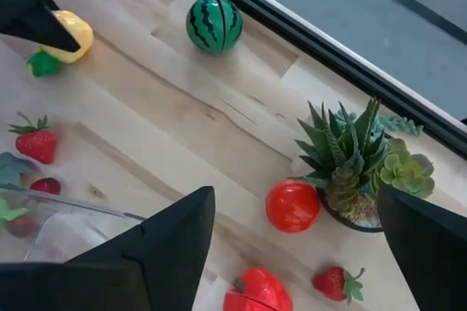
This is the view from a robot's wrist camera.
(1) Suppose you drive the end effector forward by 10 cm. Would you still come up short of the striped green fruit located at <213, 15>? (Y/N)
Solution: Y
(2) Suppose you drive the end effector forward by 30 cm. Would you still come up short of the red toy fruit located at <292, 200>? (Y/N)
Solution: N
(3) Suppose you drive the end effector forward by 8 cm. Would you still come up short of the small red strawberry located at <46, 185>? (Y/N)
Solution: Y
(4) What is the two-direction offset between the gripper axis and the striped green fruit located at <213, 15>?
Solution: 7.8 cm to the left; 8.1 cm up
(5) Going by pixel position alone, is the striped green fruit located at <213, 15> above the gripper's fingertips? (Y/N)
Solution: Y
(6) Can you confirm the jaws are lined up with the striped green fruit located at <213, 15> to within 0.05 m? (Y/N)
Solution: N
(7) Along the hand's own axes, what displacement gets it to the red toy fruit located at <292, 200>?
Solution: 0.5 cm to the right; 9.1 cm down; 15.3 cm forward
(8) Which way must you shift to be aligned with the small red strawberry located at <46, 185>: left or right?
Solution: left
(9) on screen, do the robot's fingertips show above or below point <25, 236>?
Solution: above
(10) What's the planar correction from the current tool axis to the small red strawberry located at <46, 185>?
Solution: 23.6 cm to the left; 7.6 cm down
